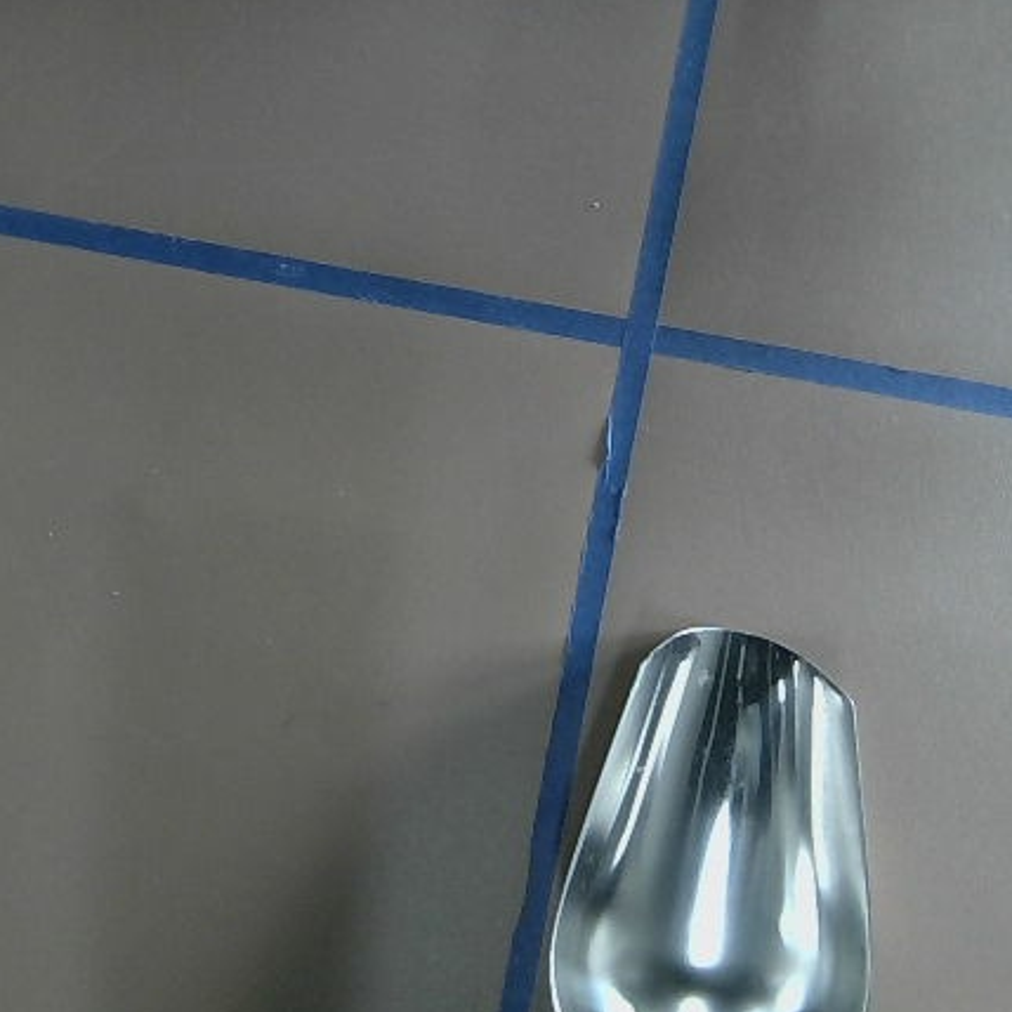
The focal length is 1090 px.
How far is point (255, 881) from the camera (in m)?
0.367
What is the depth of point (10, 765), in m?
0.367
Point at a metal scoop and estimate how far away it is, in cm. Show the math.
Pixel: (715, 907)
Endpoints: (586, 826), (862, 826)
Size in the image = 862 - 586 = 276 px
Physical size: about 9.1 cm
Depth = focal length * physical size / size in the image = 1090 * 9.1 / 276 = 35.9 cm
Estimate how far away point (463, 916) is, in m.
0.367
